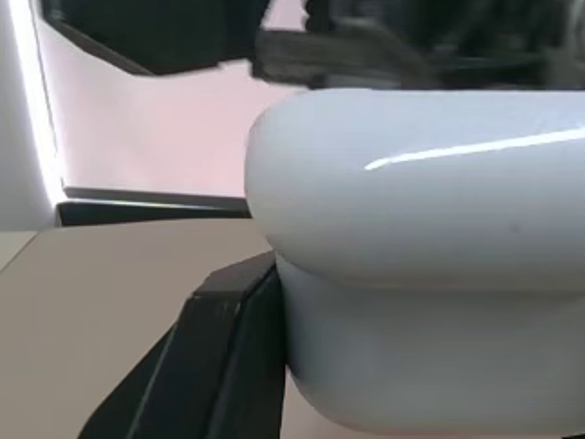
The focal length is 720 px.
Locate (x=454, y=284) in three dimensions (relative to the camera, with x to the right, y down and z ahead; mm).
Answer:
(18, 7, 79)

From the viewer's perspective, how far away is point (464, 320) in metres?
0.086

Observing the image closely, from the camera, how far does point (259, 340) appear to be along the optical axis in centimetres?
8.5

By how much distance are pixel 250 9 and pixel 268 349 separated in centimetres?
10.6

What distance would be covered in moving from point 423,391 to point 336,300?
0.66 inches

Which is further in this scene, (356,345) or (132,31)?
(132,31)

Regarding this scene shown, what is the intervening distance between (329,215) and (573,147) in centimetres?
2.7

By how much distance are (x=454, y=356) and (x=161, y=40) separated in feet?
0.314

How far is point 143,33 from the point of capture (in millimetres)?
148

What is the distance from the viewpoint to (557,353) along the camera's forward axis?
0.282 feet

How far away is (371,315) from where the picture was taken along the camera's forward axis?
8.8 cm

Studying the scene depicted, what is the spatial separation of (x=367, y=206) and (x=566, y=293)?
0.027 m

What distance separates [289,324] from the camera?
0.313 ft

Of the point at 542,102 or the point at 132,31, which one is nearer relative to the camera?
the point at 542,102

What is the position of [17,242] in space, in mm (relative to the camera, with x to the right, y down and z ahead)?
(-258, 23, 719)

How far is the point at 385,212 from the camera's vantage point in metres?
0.075

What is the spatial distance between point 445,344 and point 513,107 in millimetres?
31

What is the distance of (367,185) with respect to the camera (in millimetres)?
75

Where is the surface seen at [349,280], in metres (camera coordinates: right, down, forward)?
(0.007, 0.007, 0.082)

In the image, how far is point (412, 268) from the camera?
7.7 centimetres

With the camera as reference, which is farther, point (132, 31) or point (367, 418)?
point (132, 31)
